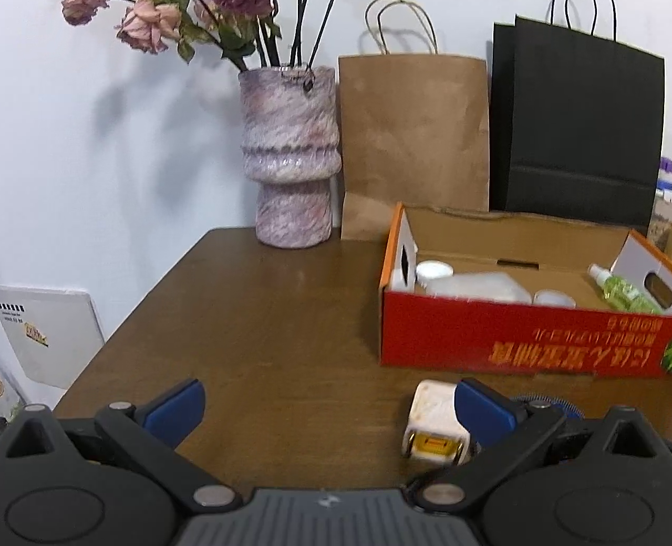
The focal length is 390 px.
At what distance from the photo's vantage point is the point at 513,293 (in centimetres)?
32.9

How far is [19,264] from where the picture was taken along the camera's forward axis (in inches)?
28.88

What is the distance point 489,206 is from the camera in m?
0.533

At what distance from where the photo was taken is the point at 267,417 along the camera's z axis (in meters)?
0.262

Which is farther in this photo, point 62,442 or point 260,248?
point 260,248

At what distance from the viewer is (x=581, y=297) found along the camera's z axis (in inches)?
15.82

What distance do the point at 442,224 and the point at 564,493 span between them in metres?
0.448

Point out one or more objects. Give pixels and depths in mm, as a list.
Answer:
- brown desk (249,323): 371 mm
- white bottle (469,282): 347 mm
- green spray bottle (622,289): 358 mm
- red cardboard box (533,344): 273 mm
- white charger block (434,427): 212 mm

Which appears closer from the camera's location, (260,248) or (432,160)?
(432,160)

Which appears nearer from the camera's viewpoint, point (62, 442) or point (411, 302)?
point (62, 442)

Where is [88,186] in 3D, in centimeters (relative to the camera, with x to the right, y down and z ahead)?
(-47.9, -17.1, 63.8)

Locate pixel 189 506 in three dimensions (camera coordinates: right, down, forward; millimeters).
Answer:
(-25, 39, 54)

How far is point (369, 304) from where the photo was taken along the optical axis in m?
0.400

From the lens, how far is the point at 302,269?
1.563 feet

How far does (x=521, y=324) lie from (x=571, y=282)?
0.777ft

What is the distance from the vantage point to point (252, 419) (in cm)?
26.0

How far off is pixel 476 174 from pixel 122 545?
54.0cm

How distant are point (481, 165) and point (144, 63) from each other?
558mm
